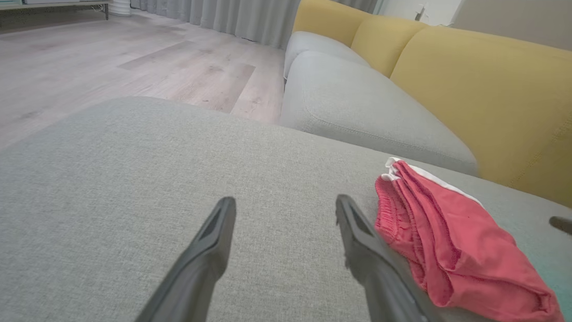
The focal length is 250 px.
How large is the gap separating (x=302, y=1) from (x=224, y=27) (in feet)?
4.19

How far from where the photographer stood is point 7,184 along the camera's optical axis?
8.38 inches

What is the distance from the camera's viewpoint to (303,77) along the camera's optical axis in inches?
40.00

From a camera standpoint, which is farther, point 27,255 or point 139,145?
point 139,145

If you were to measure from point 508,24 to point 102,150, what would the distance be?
5.558 ft

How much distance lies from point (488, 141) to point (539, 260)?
0.59 meters

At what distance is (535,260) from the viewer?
28.7 centimetres

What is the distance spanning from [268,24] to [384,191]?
3657 millimetres

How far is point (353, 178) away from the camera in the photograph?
1.119 feet

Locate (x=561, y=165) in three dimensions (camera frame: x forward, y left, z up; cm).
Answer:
(62.1, -70.8, -0.9)

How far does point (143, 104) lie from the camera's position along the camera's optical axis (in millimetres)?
410

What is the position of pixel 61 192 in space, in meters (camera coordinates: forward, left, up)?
(0.215, 0.199, -0.028)

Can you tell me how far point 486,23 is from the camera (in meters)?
1.35

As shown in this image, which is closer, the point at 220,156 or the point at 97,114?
the point at 220,156

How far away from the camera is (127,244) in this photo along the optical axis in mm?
187

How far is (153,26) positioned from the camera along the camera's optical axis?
2697 mm

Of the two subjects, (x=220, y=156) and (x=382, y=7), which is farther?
(x=382, y=7)

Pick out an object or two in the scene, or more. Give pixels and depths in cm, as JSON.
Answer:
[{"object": "garment", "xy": [450, 253], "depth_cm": 19.5}, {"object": "yellow backrest", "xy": [498, 98], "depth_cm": 78.3}]
